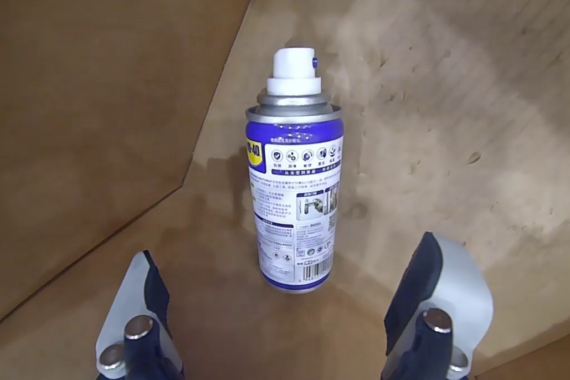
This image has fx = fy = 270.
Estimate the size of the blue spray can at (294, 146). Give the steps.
True span ≈ 11.5 cm
Edge pixels: (294, 46), (294, 292)
Span in pixels = 292 − 46 = 246 px
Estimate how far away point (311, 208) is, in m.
0.12
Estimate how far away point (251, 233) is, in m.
0.19
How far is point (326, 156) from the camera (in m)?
0.11
